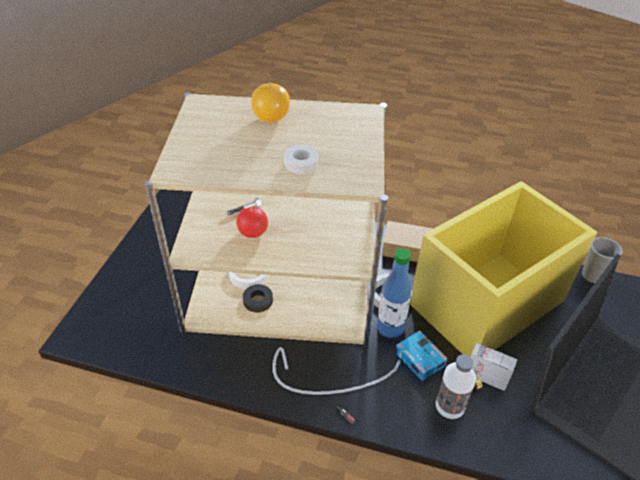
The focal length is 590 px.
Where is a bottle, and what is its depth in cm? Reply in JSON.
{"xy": [456, 387], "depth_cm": 108.1}
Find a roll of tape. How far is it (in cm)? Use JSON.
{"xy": [260, 304], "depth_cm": 130.8}
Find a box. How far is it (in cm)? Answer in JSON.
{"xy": [421, 355], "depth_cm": 122.4}
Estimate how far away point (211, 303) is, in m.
1.332
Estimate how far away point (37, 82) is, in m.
2.827
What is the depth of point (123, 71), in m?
3.166
